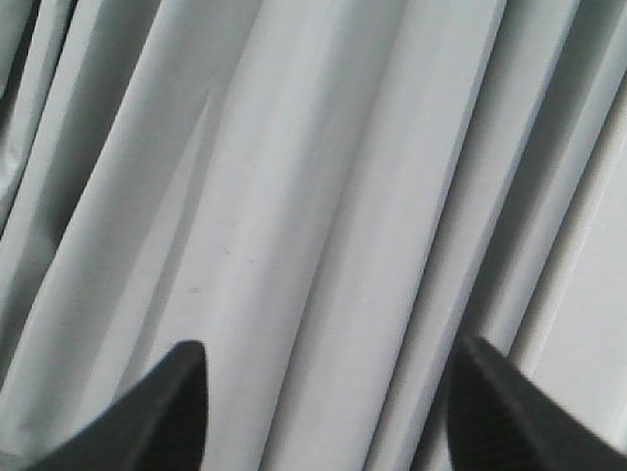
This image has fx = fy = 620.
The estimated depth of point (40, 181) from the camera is 65.5 centimeters.
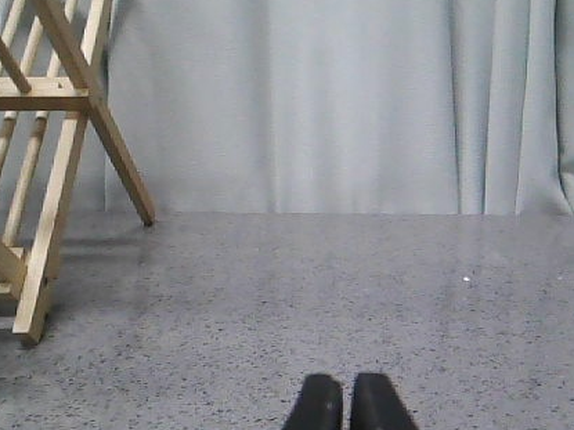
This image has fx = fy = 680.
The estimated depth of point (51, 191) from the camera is 47.4 centimeters.
